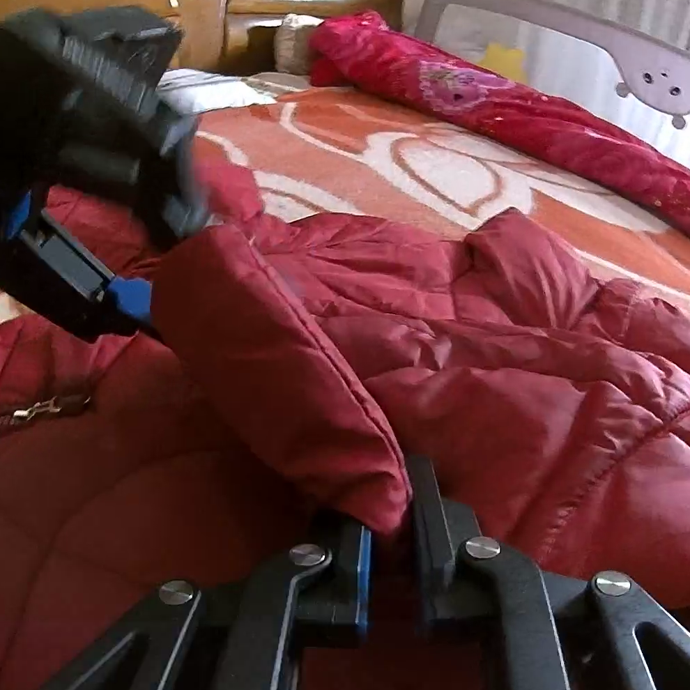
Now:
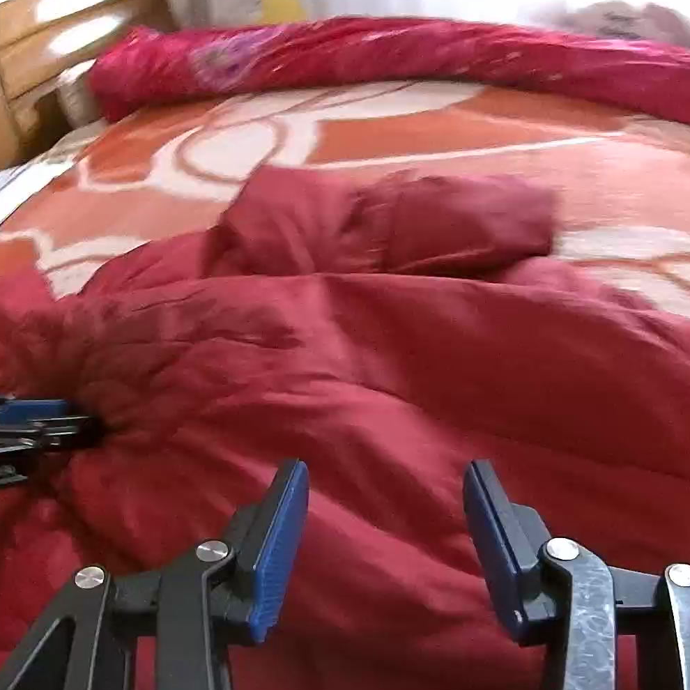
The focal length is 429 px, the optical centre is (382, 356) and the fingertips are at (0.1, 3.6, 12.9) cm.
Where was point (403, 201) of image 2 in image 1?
[642, 311]
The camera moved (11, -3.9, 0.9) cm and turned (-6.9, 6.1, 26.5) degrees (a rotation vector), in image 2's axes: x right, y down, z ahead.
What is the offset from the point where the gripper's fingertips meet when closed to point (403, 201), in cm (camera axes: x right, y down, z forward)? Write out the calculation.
In image 1: (642, 311)
Lens distortion: too large to triangulate
Depth: about 27.6 cm
Right of the camera: about 1.5 cm
Down from the camera: about -10.4 cm
Offset = (right, down, depth) - fingertips = (1.5, -10.4, 27.6) - (0.1, 3.6, 12.9) = (1.4, -14.0, 14.7) cm
Between the fingers? no
